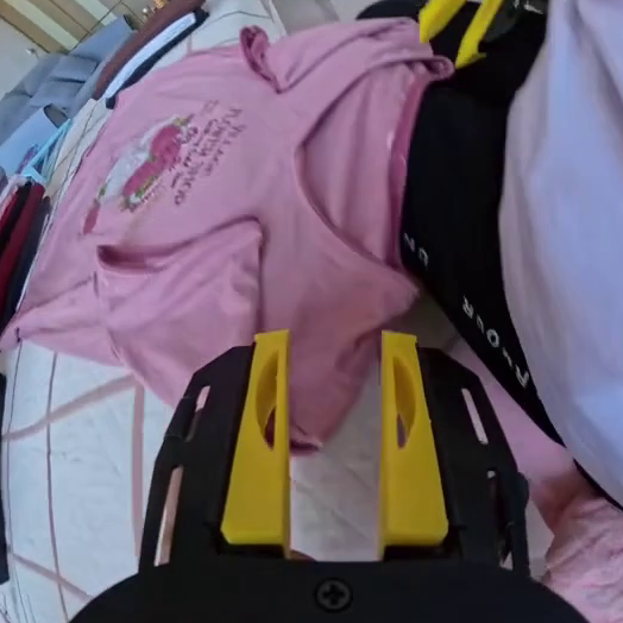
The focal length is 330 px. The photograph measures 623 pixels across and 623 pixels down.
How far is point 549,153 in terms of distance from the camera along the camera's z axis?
0.348 ft

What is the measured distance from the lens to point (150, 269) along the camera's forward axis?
0.802 ft

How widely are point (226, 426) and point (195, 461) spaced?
0.013m

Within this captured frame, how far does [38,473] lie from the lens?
0.906 ft

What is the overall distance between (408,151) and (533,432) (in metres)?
0.251

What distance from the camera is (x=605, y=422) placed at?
9.2cm

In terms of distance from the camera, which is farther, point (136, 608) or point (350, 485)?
point (350, 485)

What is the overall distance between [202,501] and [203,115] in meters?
0.385

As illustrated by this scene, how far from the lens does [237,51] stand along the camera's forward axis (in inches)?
14.92

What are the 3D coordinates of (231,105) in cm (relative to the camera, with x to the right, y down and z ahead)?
(-8.8, -22.8, 32.5)

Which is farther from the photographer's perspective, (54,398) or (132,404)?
(54,398)

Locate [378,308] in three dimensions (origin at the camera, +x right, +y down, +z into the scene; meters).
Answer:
(0.039, -0.002, 0.193)

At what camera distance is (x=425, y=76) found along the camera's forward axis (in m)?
0.241

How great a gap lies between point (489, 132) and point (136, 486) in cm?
34.2

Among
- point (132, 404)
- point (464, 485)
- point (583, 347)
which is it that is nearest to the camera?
point (464, 485)

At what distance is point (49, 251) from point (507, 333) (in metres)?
0.603

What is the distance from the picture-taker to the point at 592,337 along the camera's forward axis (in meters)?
0.092

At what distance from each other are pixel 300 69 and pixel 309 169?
0.156m

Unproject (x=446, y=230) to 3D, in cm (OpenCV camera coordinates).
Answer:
(9.1, -5.6, 21.2)

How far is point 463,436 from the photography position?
0.250ft

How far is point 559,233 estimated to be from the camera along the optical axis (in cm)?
10.4

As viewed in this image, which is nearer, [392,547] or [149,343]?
[392,547]

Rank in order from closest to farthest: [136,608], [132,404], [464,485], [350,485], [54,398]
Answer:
[136,608]
[464,485]
[350,485]
[132,404]
[54,398]
